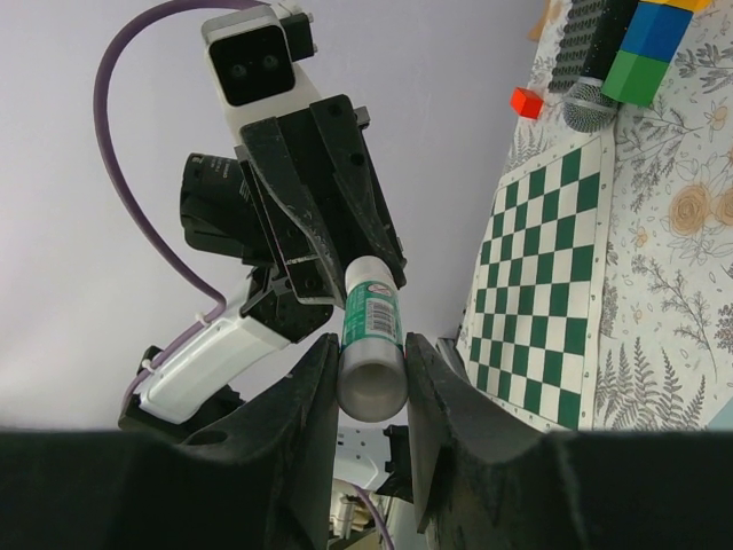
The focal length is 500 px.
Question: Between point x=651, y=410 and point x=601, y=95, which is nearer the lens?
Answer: point x=651, y=410

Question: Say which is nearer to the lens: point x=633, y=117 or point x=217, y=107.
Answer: point x=633, y=117

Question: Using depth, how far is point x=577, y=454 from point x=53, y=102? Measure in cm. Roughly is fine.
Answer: 88

